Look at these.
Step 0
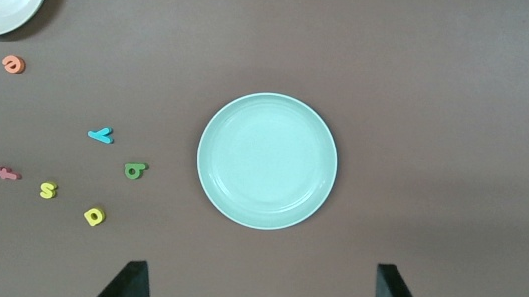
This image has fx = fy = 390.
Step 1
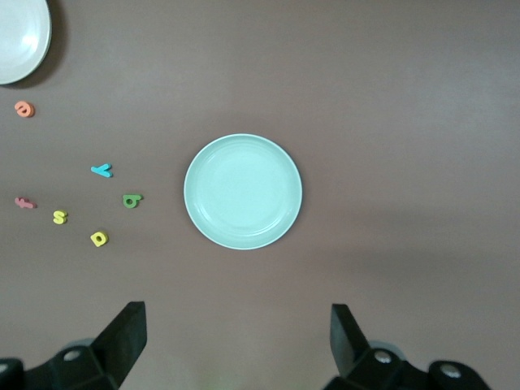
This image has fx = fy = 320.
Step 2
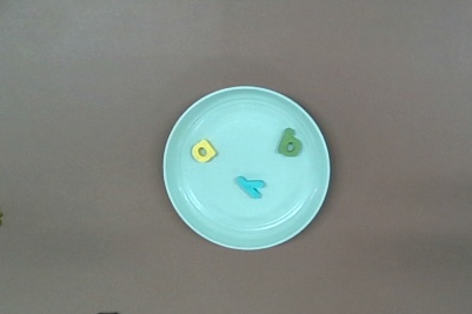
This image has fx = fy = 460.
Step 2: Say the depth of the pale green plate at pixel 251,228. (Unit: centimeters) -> Around 57.1 centimeters
